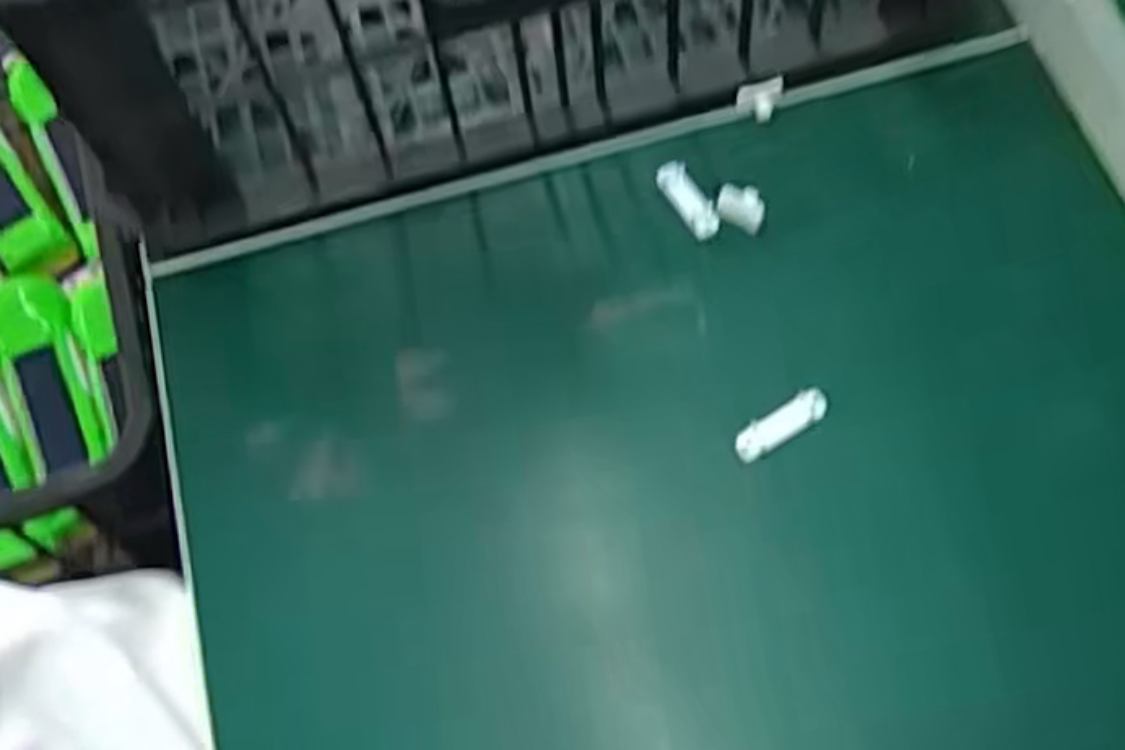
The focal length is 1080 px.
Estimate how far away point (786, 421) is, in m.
0.403
